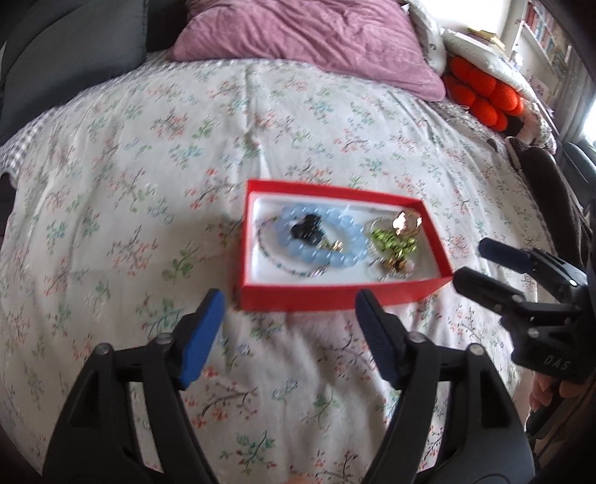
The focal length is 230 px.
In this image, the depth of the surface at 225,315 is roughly 165 mm.
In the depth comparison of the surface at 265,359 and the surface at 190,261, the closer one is the surface at 265,359.
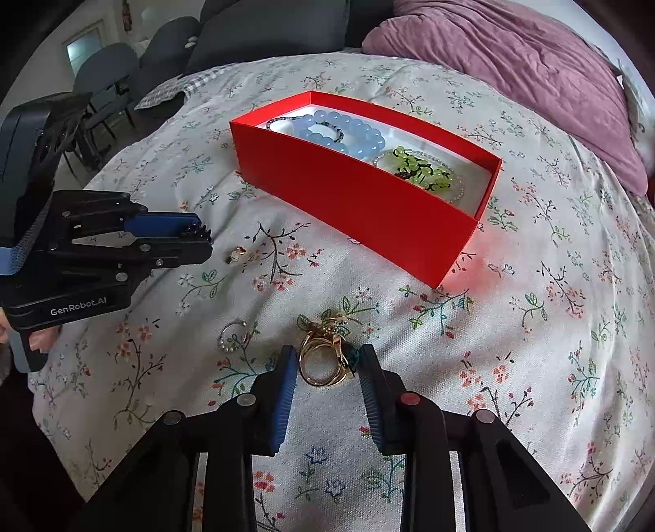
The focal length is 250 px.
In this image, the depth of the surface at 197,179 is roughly 196 mm.
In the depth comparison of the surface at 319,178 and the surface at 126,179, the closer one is the surface at 319,178.
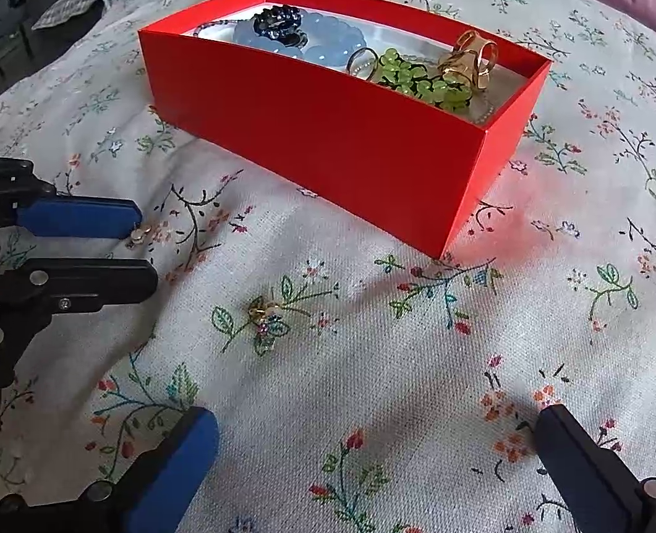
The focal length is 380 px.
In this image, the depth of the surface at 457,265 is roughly 129 mm.
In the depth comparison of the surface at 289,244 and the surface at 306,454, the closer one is the surface at 306,454.
